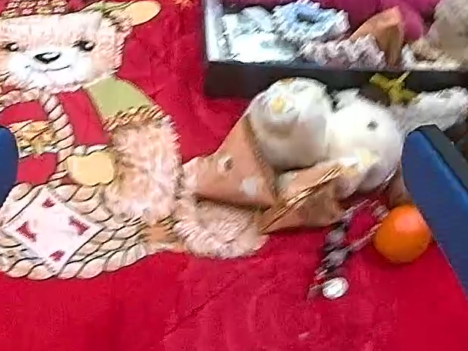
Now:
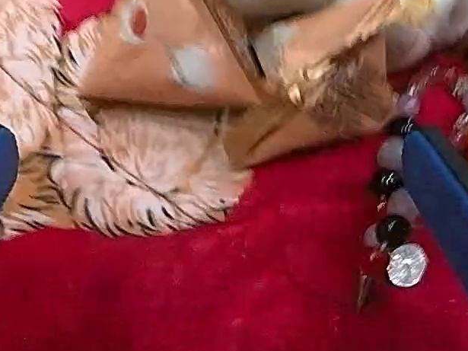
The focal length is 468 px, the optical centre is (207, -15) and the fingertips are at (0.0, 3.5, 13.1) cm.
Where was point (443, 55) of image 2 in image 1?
[367, 194]
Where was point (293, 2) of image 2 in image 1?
[296, 163]
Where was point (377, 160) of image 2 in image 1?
[326, 239]
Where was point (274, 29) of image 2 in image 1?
[286, 174]
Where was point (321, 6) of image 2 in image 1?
[309, 166]
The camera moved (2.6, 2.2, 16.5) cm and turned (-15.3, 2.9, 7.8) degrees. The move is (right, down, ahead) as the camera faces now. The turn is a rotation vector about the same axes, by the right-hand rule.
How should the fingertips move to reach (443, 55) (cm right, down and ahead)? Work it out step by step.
In image 1: (367, 194)
Lens distortion: too large to triangulate
Estimated depth ≈ 15.2 cm
Right of the camera ≈ 8.5 cm
Down from the camera ≈ 2.5 cm
Offset = (right, down, depth) − fingertips = (8.5, 2.5, 15.2) − (0.0, 3.5, 13.1) = (8.5, -1.0, 2.1) cm
Between the fingers? no
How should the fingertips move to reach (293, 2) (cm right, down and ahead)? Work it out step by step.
In image 1: (296, 163)
Lens distortion: too large to triangulate
Estimated depth ≈ 13.7 cm
Right of the camera = (x − centre x) × depth ÷ focal length = (293 − 207) × 13.7 ÷ 468 = 2.5 cm
Down from the camera = (y − centre y) × depth ÷ focal length = (2 − (-15)) × 13.7 ÷ 468 = 0.5 cm
Offset = (right, down, depth) − fingertips = (2.5, 0.5, 13.7) − (0.0, 3.5, 13.1) = (2.5, -3.0, 0.6) cm
Between the fingers? no
